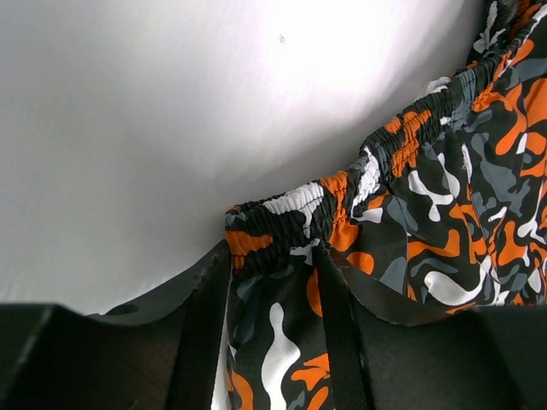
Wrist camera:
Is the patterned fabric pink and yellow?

No, the fabric is black, orange, grey and white.

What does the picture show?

A black gripper's two fingers are at the gathered elastic edge of a black, orange, grey and white camouflage-patterned garment on a pale surface.

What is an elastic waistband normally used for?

Holding clothing up at the waist

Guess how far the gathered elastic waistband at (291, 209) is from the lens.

13.5 cm or so.

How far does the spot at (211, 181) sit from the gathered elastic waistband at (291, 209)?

3.5 cm or so.

